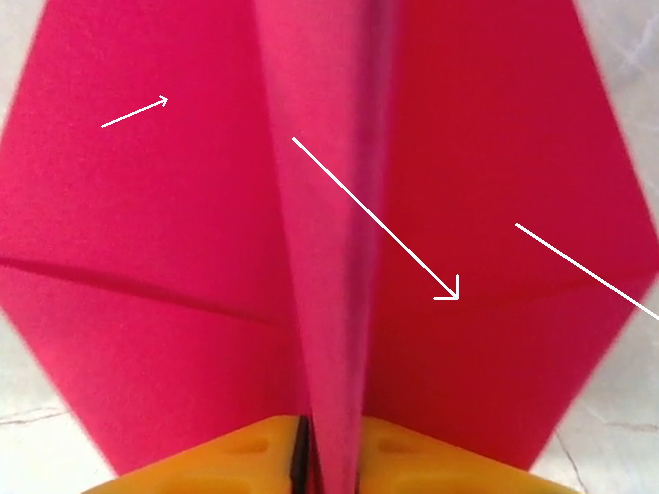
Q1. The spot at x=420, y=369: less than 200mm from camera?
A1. Yes

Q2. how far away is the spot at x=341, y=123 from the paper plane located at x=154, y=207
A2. About 33mm

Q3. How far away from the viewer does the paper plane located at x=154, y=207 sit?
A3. About 88mm

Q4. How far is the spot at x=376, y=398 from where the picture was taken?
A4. About 92mm

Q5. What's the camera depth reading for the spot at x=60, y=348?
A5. About 95mm

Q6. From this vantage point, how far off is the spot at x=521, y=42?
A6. About 79mm

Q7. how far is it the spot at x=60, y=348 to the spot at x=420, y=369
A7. About 63mm

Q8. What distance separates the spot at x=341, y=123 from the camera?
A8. About 79mm

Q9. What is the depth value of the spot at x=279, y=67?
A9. About 80mm

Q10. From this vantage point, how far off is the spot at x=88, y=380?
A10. About 96mm

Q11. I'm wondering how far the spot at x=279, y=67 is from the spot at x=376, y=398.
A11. About 55mm

